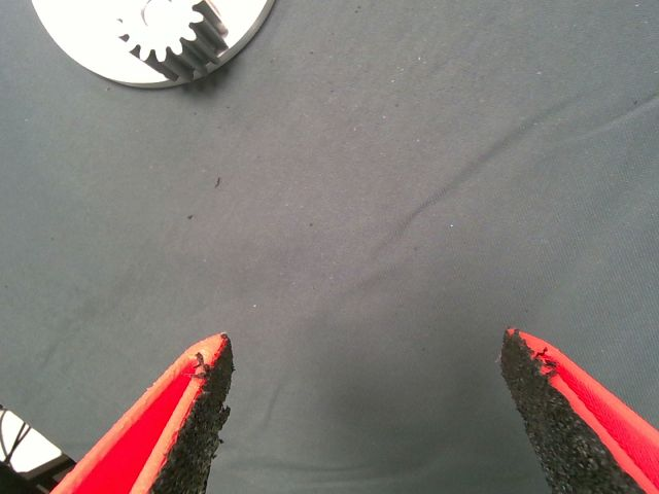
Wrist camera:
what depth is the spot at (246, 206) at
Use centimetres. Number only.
19.8
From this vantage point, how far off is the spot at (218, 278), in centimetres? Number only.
20.1
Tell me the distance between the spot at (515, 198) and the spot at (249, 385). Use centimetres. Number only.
15.8
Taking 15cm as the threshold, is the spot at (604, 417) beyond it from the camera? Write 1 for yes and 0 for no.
0
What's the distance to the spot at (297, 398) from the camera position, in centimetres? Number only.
19.9
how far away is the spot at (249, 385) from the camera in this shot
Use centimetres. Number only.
20.2
